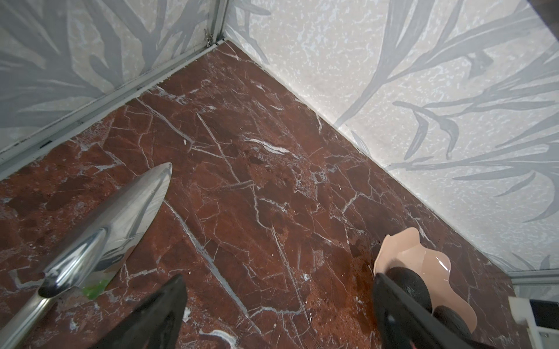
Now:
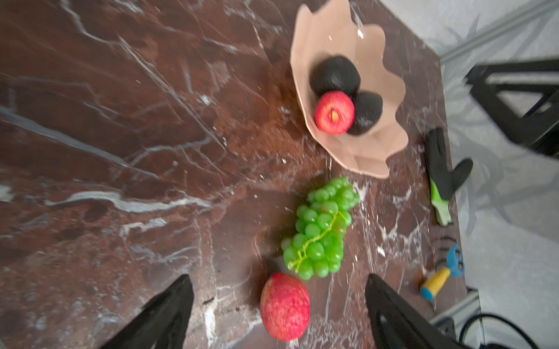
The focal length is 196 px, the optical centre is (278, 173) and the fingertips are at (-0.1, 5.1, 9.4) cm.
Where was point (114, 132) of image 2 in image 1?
[250, 288]
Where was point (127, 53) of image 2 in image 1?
[273, 235]
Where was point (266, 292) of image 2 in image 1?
out of view
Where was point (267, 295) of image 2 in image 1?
out of view
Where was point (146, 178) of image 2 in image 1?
[254, 332]
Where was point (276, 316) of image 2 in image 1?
out of view
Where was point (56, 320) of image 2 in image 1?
out of view
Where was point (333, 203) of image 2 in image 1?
out of view
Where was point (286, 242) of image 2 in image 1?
out of view
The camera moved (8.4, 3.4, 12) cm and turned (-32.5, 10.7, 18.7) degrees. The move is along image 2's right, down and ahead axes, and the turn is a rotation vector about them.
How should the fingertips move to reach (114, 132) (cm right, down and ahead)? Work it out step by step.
Same point in image 1: (250, 288)
Lens distortion: small
With the camera's turn undone = (250, 288) rotated by (32.5, -10.7, -18.7) degrees = (235, 177)
Shift in x = 235 - 114 = 121 px
Pixels from centre = 235 - 278 = -43 px
Depth = (focal length * move right - pixels from centre * move ahead) / shift = (196 * 8.4 - (-43) * 12) / 121 = (1646.4 - (-516)) / 121 = 2162.4 / 121 = 17.9 cm
Right of the camera = (x - centre x) * depth / focal length = (114 - 278) * 17.9 / 196 = -15.0 cm
Down from the camera = (y - centre y) * depth / focal length = (132 - 173) * 17.9 / 196 = -3.7 cm
From the fingertips = (right, down, depth) - fingertips = (-15.0, -3.7, 17.9) - (-0.1, 5.1, 9.4) = (-14.9, -8.8, 8.5) cm
Between the fingers? no
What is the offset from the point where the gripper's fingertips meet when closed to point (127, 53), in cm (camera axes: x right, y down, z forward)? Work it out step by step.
Same point in image 1: (273, 235)
Lens distortion: small
With the camera's turn undone = (273, 235) rotated by (32.5, -10.7, -18.7) degrees = (238, 127)
Shift in x = 238 - 127 = 111 px
Pixels from centre = 238 - 278 = -40 px
Depth = (focal length * move right - pixels from centre * move ahead) / shift = (196 * 8.4 - (-40) * 12) / 111 = (1646.4 - (-480)) / 111 = 2126.4 / 111 = 19.2 cm
Right of the camera: about -14.8 cm
Down from the camera: about -11.1 cm
From the fingertips = (right, down, depth) - fingertips = (-14.8, -11.1, 19.2) - (-0.1, 5.1, 9.4) = (-14.7, -16.2, 9.8) cm
Between the fingers? no
